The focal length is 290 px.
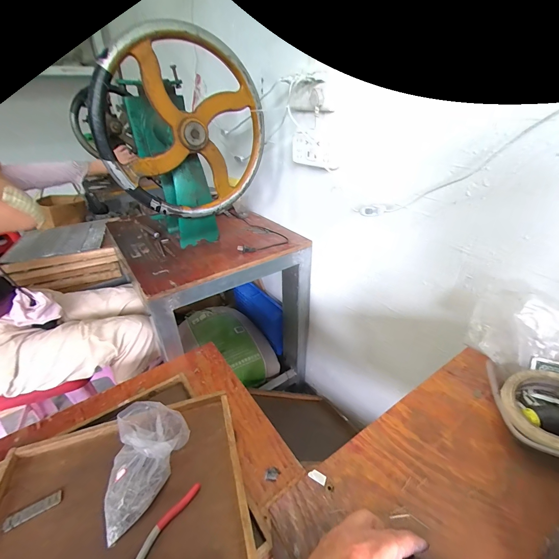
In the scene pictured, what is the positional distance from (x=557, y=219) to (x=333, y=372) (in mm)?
849

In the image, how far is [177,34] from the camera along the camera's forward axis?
0.593 meters

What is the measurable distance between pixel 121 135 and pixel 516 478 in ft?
6.238

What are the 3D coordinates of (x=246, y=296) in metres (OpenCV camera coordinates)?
(-0.152, 0.078, 1.306)

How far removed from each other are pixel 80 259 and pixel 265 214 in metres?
0.733

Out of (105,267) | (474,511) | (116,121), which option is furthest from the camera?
(116,121)

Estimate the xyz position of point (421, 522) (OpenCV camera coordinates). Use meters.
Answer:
(0.143, 0.245, 0.289)

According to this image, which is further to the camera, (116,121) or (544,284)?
(116,121)

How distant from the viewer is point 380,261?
722 millimetres

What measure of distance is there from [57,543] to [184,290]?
476 mm

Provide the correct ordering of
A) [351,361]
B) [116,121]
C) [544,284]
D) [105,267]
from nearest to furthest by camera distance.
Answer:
[544,284]
[351,361]
[105,267]
[116,121]

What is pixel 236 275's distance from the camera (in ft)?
2.589

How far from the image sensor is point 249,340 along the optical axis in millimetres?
1213

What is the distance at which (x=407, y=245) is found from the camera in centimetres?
63.1

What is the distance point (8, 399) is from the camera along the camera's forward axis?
78.2 centimetres

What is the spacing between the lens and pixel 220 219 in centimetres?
110.7

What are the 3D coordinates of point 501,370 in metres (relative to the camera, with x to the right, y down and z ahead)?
(0.321, 0.131, 0.413)

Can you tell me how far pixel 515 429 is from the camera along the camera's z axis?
0.341m

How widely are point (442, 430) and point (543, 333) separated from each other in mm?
210

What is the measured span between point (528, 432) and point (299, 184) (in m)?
0.749

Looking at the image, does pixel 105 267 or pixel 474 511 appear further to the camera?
pixel 105 267

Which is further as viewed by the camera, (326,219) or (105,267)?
(105,267)

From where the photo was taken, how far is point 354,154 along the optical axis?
710 mm
